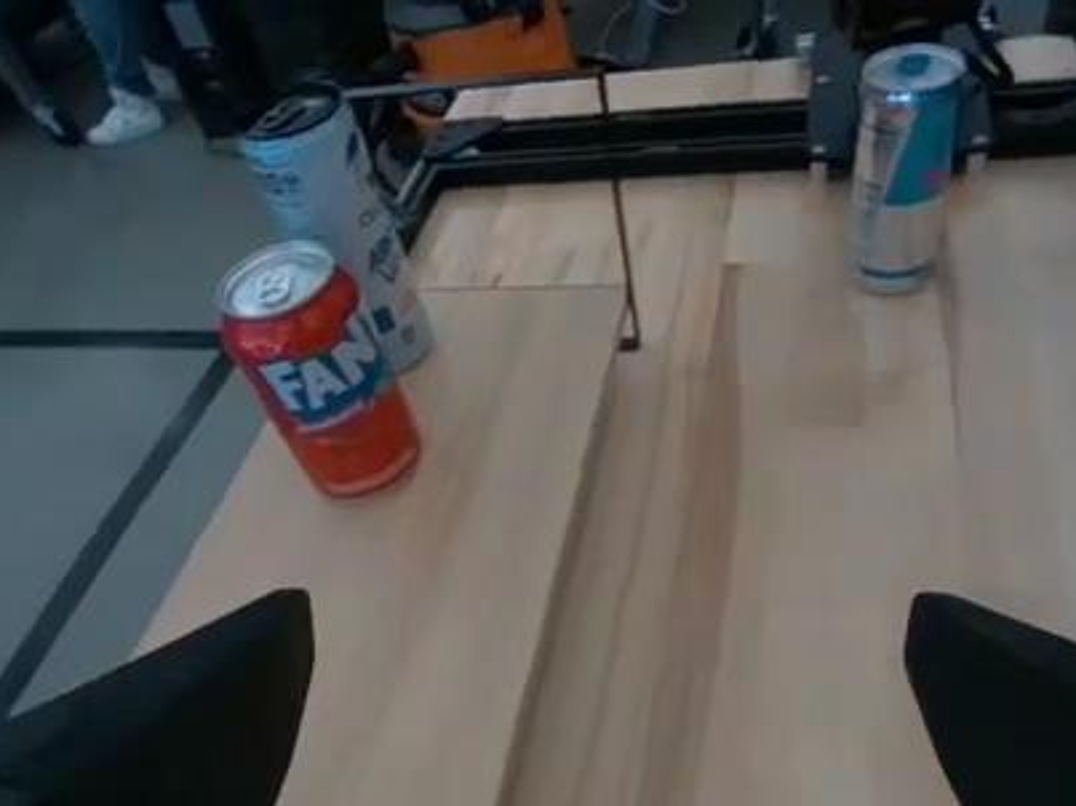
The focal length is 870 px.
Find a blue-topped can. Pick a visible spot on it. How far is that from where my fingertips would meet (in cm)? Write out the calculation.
Where the fingertips would meet: pixel (631, 640), depth ≈ 11.0 cm
Blue-topped can: pixel (909, 78), depth ≈ 45.7 cm
Forward = object depth - fingertip depth = 45.7 - 11.0 = 34.7 cm
Right of the fingertips ≈ 18.1 cm
Down from the fingertips ≈ -23.8 cm
Total distance = √(forward² + right² + down²) = √(34.7² + 18.1² + (-23.8)²) = 45.8 cm
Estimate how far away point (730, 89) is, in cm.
74.8
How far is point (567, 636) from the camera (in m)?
0.427
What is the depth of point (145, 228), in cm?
262.1
